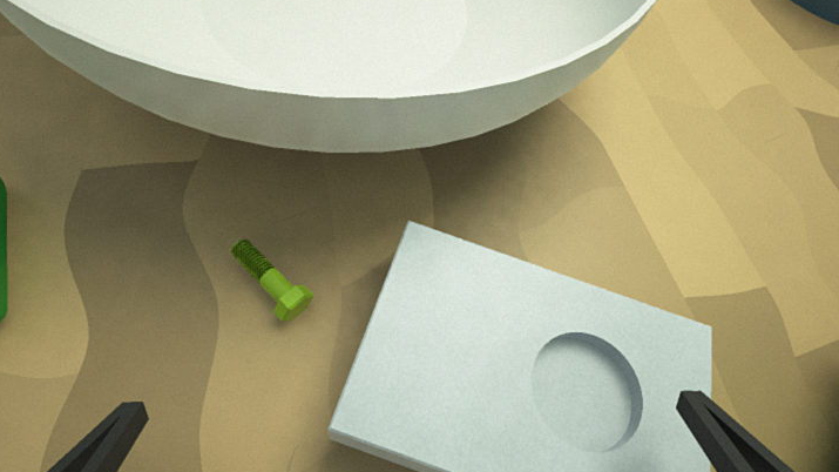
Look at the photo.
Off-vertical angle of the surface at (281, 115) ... 3 deg
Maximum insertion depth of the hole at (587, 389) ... 0.5 cm
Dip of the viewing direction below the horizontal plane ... 61 deg
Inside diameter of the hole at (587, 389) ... 2.7 cm
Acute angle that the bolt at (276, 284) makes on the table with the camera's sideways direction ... 43 deg
